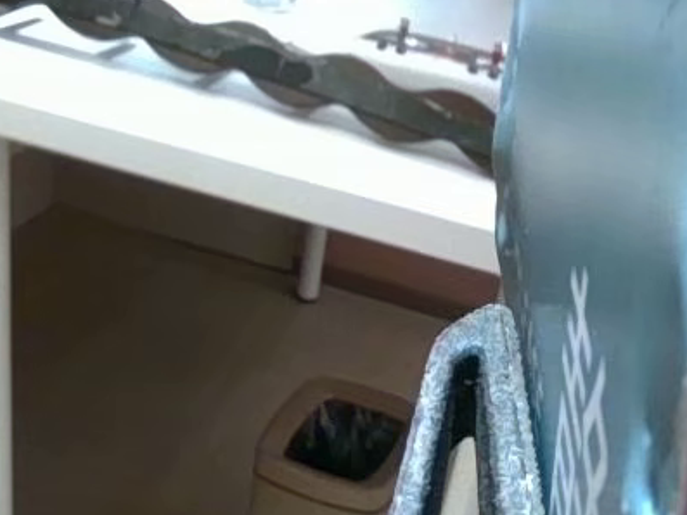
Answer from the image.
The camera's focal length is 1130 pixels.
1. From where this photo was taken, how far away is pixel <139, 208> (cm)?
226.4 centimeters
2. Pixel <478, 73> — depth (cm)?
95.8 centimeters
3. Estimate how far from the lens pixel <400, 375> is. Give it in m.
1.976 meters
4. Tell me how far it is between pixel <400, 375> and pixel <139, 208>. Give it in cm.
64.8 centimeters
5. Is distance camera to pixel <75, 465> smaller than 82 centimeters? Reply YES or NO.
NO
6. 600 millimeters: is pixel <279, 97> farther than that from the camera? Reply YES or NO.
YES
